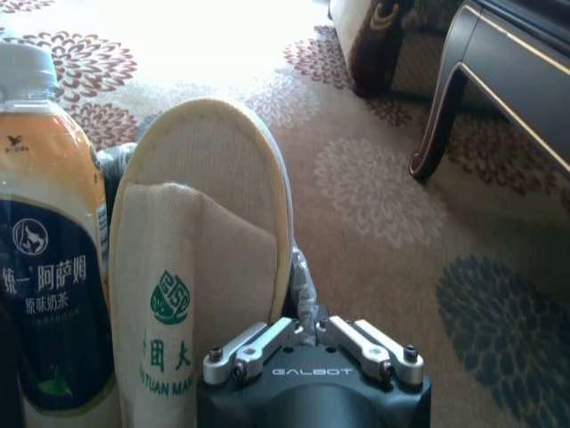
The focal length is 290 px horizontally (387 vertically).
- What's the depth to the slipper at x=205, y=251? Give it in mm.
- About 150 millimeters.
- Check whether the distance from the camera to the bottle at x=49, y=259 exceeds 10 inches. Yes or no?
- no
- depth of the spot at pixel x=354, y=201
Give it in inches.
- Estimated at 35.4 inches.
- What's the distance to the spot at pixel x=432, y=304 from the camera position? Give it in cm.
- 70.4 centimeters from the camera.
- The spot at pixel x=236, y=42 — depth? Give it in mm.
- The camera is 1584 millimeters from the spot at pixel x=236, y=42.
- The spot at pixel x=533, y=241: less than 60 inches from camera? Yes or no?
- yes
